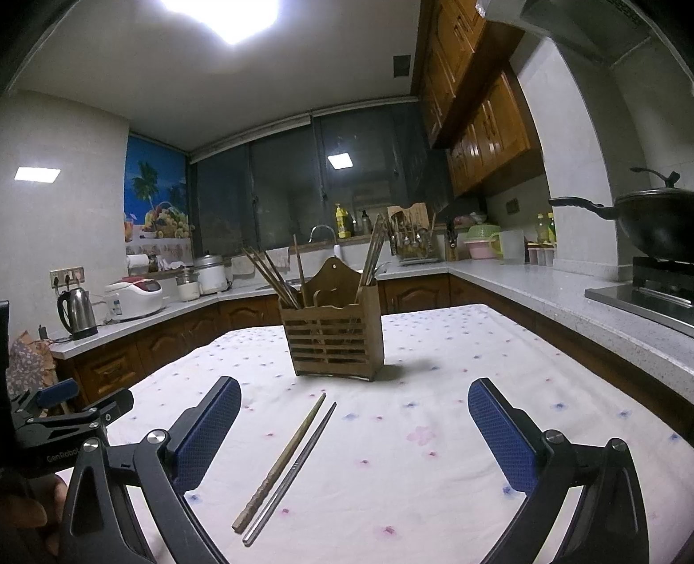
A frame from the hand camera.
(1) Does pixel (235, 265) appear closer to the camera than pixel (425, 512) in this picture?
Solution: Nope.
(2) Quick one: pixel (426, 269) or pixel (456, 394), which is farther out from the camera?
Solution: pixel (426, 269)
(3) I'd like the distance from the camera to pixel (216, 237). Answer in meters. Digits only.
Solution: 2.37
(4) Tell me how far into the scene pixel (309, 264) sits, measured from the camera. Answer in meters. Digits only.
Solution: 2.08
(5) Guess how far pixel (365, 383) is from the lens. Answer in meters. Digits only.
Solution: 0.37
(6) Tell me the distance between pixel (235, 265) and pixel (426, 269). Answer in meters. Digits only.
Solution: 1.55
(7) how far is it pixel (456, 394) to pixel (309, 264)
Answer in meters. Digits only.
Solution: 1.85
